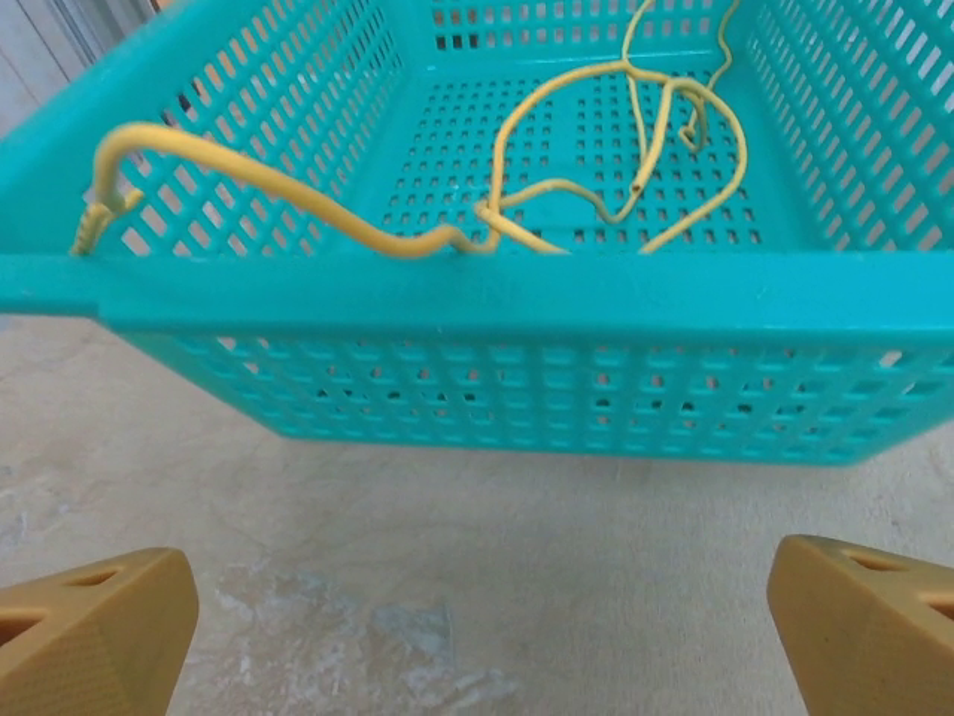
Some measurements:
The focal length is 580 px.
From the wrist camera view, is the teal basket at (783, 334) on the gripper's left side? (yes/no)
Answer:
No
